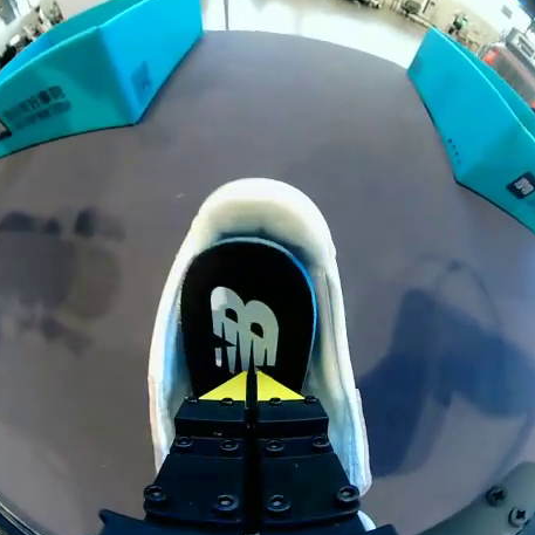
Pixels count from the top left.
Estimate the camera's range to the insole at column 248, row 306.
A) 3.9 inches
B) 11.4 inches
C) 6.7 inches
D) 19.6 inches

A)

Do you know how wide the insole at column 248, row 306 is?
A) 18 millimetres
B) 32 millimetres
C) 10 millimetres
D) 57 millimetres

D)

